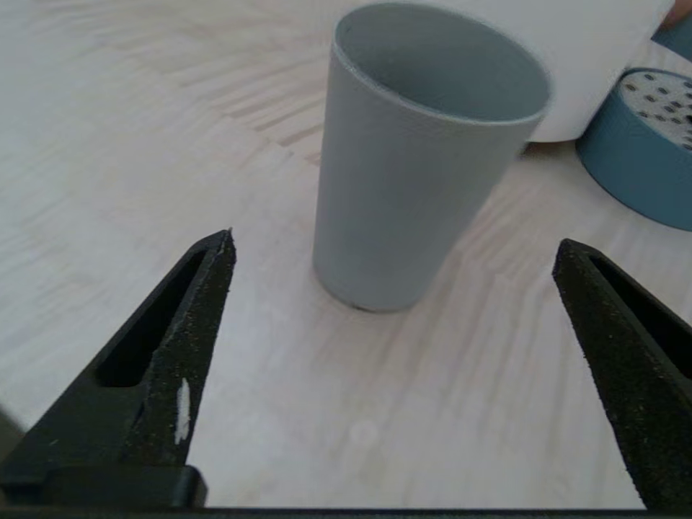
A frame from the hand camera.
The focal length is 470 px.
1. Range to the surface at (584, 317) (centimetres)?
Close to 11.7 centimetres.
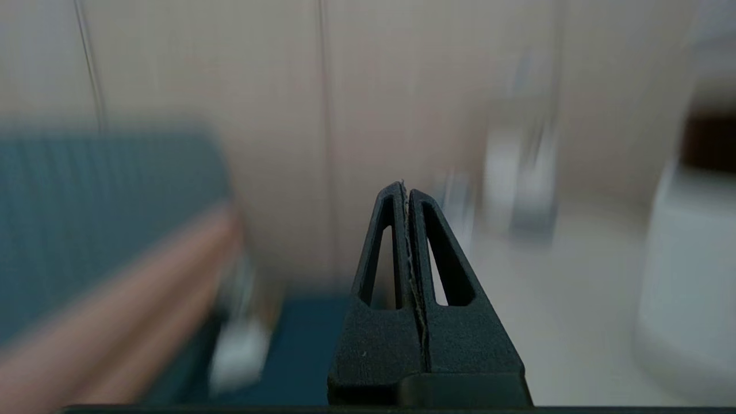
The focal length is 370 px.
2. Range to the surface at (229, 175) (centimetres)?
Close to 136.4 centimetres.
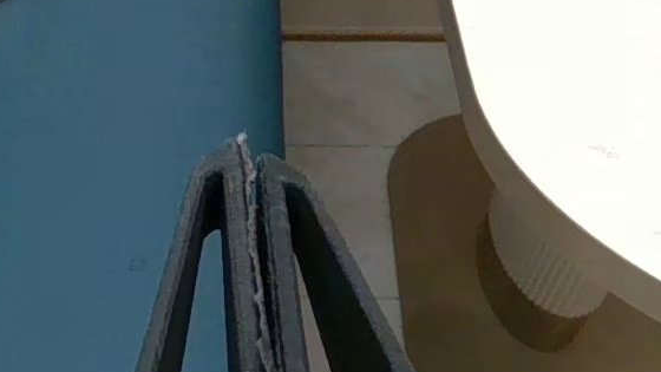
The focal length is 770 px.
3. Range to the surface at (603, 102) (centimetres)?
Close to 39.9 centimetres.
